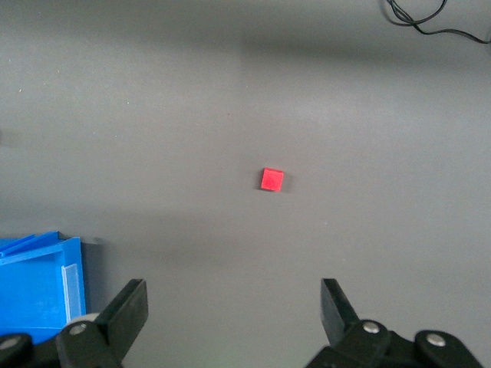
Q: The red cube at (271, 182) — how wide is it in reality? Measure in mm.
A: 37 mm
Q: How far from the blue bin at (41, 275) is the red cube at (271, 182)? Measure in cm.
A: 54.2 cm
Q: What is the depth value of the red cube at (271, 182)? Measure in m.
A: 0.560 m
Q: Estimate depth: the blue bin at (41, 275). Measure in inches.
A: 25.3 in
